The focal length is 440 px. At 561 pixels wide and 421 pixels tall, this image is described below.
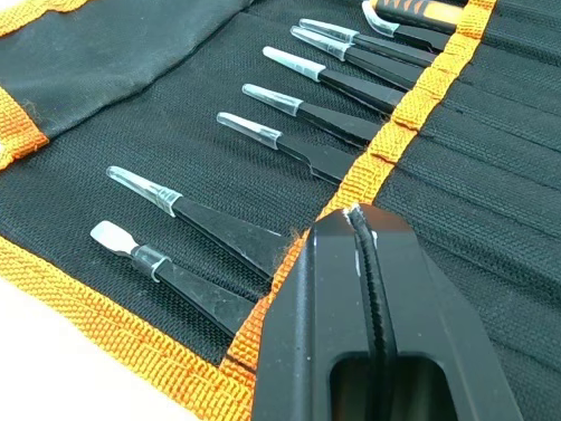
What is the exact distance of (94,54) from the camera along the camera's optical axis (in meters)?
0.154

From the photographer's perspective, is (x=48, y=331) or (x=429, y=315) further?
(x=48, y=331)

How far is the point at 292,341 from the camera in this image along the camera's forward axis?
2.37 inches

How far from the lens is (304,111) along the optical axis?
129mm

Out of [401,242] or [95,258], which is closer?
[401,242]

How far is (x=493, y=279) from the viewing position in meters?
0.095

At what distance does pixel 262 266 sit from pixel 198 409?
0.101ft

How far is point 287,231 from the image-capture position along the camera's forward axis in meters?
0.110

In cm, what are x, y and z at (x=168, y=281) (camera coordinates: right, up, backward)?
(-2.5, -1.6, -10.0)

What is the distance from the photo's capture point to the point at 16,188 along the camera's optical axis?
12.1cm

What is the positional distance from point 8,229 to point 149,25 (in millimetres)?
92

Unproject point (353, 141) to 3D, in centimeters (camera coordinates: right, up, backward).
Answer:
(2.1, 2.0, -12.2)

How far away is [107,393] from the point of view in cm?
9.2

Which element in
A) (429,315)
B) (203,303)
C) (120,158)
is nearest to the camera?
(429,315)

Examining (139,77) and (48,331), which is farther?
(139,77)

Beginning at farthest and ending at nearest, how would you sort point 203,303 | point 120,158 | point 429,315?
point 120,158
point 203,303
point 429,315

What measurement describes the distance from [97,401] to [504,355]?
82 millimetres

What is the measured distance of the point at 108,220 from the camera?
0.114 m

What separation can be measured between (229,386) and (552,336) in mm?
66

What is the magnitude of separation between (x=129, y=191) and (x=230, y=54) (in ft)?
0.214

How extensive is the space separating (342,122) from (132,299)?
0.236 feet

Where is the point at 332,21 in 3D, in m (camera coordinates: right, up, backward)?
(0.020, 0.072, -0.162)

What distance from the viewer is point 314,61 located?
148 millimetres
